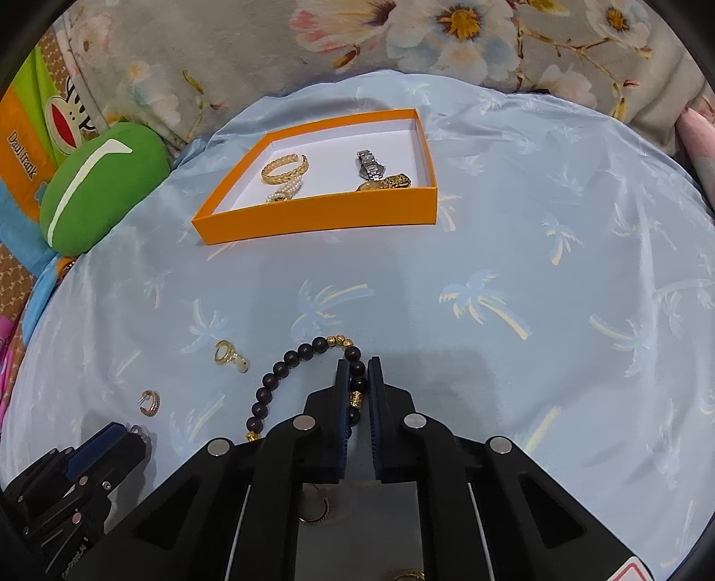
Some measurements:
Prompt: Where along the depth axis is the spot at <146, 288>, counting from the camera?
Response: about 8.2 in

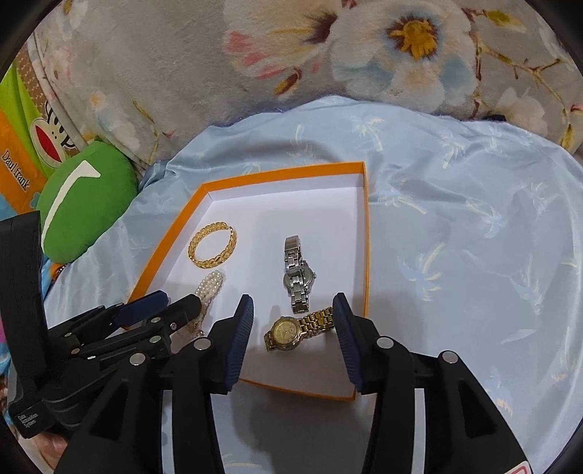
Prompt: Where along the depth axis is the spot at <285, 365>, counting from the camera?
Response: about 5.3 in

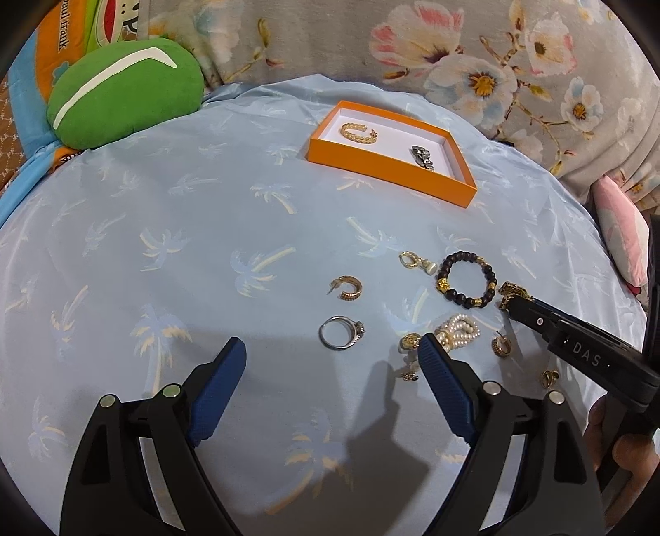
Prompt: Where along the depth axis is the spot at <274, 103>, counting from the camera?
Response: about 15.1 in

